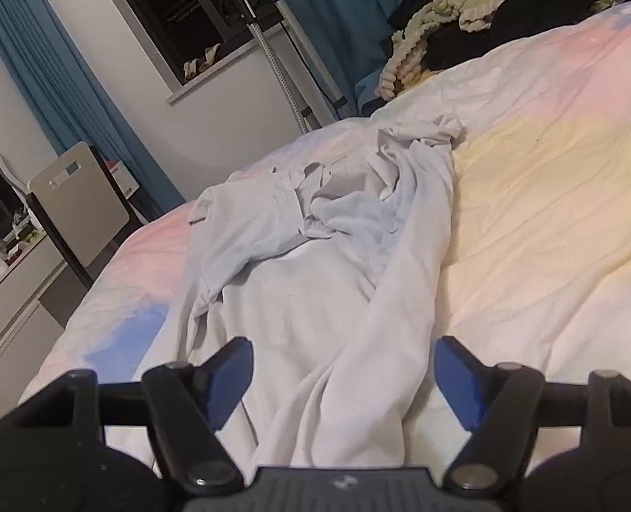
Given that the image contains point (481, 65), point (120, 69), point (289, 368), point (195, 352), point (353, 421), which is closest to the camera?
point (353, 421)

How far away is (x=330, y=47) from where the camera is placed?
146.3 cm

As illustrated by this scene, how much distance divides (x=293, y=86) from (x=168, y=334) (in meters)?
1.231

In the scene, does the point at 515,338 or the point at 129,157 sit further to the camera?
the point at 129,157

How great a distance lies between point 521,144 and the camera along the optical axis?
38.6cm

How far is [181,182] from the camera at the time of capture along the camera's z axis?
206.7 centimetres

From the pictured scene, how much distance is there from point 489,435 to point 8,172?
2.131 meters

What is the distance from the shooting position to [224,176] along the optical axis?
1999mm

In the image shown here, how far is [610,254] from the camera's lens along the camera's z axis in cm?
23.0

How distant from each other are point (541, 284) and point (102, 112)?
2.042 m

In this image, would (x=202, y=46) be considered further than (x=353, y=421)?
Yes

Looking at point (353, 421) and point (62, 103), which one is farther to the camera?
point (62, 103)

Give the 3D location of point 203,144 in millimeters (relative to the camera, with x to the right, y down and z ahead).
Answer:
(-513, -500, 1933)

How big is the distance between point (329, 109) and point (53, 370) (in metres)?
1.233

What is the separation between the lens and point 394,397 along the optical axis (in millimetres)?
231

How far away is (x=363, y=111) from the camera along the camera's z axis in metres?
1.365

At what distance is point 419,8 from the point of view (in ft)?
4.312

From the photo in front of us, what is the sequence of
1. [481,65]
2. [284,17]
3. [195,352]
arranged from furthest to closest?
[284,17] → [481,65] → [195,352]

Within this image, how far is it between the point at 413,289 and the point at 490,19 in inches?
41.17

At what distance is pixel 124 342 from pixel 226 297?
190 millimetres

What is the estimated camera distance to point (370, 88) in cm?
138.1

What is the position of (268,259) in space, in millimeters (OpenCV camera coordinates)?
(-49, 3, 464)

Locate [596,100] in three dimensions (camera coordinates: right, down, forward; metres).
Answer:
(0.276, -0.153, 0.356)
